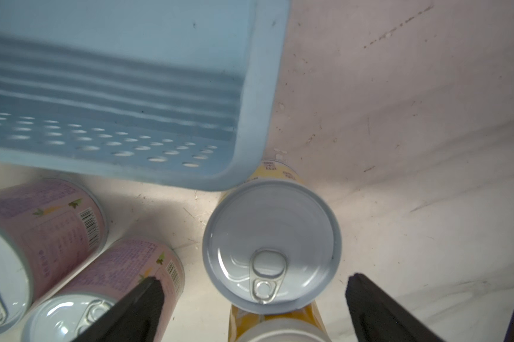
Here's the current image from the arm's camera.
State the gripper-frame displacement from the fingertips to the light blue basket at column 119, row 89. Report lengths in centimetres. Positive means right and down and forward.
-9.9, -7.4, 9.2

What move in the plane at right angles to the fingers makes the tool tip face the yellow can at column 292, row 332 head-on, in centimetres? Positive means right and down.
2.2, 3.7

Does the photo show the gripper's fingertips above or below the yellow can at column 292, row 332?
above

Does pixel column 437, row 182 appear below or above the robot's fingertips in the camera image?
above

